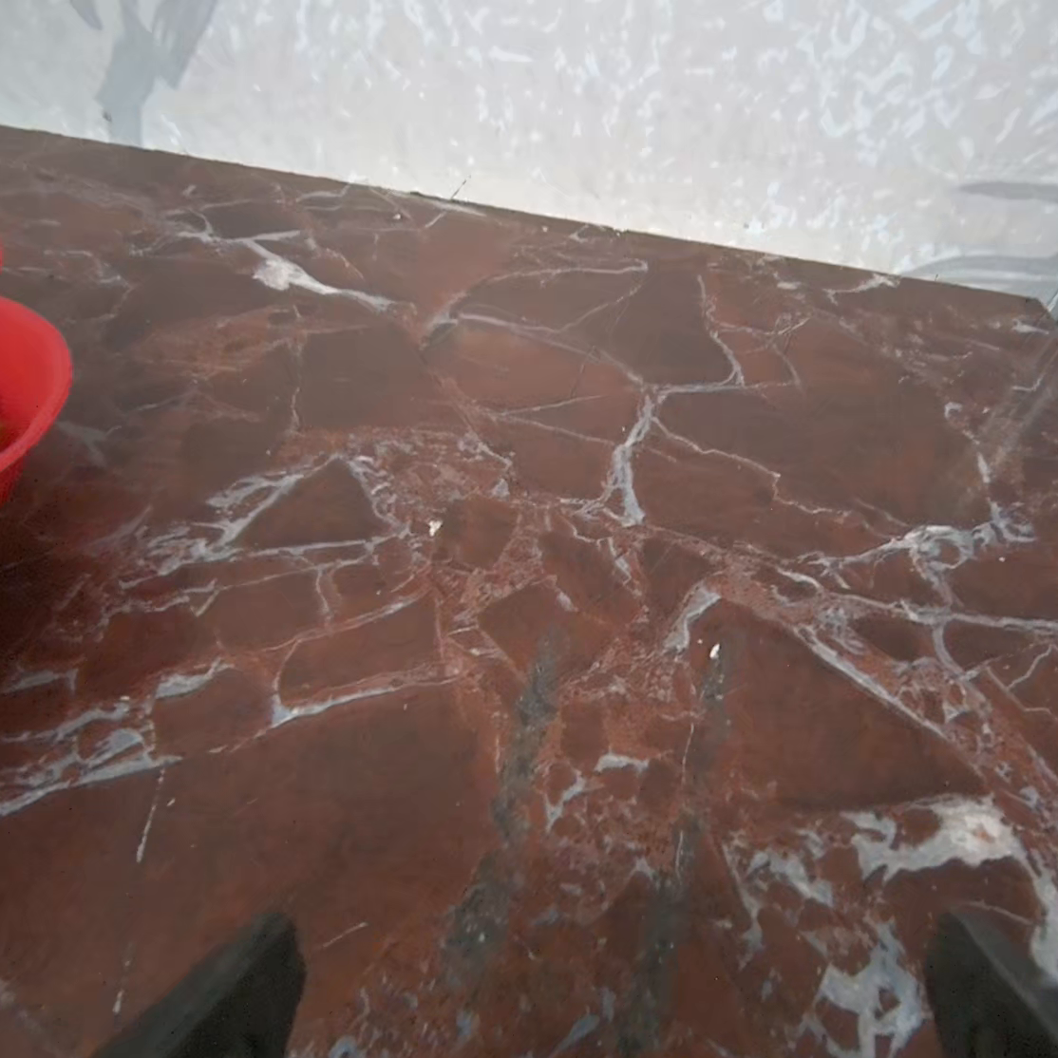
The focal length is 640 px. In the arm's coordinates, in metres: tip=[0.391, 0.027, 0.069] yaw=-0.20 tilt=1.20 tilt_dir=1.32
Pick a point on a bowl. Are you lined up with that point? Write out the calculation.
Bowl: at (7, 366)
Where the gripper would land if lowered straight down: (559, 1022)
Offset right in the image ≈ -0.159 m
Offset up in the image ≈ 0.131 m
Image right, in the arm's axes = (cos(yaw), sin(yaw)) = (cos(-0.20), sin(-0.20)) = (0.980, -0.199)
Image up, in the arm's axes = (-sin(yaw), cos(yaw)) = (0.199, 0.980)
Move = offset right × image right + offset up × image up = -0.159 × (0.980, -0.199) + 0.131 × (0.199, 0.980) = (-0.130, 0.160) m
Target = tip + move = (0.391, 0.027) + (-0.130, 0.160) = (0.261, 0.187) m
Length of the move = √((-0.130)² + 0.160²) = 0.206 m
Lined up (within 0.02 m)? 0.206 ≥ 0.02, so no
